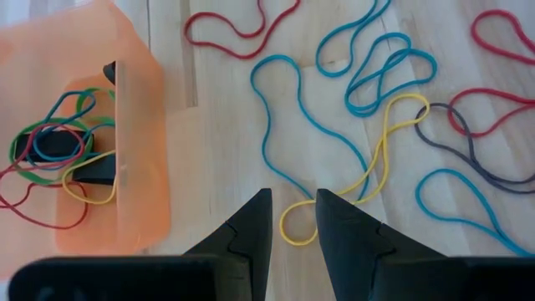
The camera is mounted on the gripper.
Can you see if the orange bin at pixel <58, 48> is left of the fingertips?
yes

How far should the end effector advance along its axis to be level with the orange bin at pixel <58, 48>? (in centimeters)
15cm forward.

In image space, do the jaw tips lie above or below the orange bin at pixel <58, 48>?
Below.

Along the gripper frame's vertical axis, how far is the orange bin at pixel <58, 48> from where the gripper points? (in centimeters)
6cm up.

